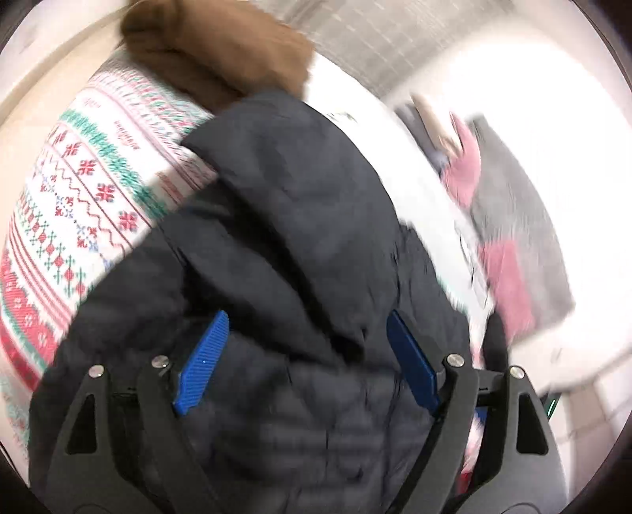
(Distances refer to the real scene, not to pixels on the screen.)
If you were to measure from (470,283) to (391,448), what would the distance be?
2.582 feet

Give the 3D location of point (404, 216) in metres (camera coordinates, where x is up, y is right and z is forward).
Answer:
(0.072, 0.210, 0.488)

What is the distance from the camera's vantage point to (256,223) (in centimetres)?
15.4

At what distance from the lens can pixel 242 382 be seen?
11.6 centimetres

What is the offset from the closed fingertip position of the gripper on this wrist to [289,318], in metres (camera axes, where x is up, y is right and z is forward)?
(-0.008, -0.010, 0.015)

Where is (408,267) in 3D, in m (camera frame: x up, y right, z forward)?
(-0.024, 0.142, 0.316)

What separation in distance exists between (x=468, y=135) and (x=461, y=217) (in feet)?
1.92

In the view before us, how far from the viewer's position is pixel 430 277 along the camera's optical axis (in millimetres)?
365

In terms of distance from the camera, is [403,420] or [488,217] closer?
[403,420]

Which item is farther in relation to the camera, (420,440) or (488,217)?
(488,217)

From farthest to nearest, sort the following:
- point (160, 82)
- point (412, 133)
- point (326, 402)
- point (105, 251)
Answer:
point (412, 133) > point (160, 82) > point (326, 402) > point (105, 251)

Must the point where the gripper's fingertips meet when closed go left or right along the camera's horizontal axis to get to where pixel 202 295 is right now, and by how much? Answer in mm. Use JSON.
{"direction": "left", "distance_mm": 56}

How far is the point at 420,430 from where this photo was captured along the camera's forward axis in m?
0.20

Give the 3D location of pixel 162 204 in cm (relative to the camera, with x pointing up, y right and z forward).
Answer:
(3.2, -10.0, 14.6)

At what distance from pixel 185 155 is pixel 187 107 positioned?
2.84 inches

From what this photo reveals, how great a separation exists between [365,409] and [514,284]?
1.56m

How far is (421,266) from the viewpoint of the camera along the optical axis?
0.35 metres

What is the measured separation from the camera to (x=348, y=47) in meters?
1.45

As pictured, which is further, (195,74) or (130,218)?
(195,74)

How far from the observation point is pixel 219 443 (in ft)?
0.30

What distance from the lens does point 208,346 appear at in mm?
87

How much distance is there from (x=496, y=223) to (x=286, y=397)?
1.82m

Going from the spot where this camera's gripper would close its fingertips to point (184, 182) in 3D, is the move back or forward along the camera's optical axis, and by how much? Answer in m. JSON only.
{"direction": "forward", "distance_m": 0.035}

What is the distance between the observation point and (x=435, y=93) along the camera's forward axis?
1.67 metres

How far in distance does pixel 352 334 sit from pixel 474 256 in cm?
119.6

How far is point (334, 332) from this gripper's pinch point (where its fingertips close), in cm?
4.7

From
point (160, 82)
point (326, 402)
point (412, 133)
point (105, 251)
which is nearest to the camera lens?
point (105, 251)
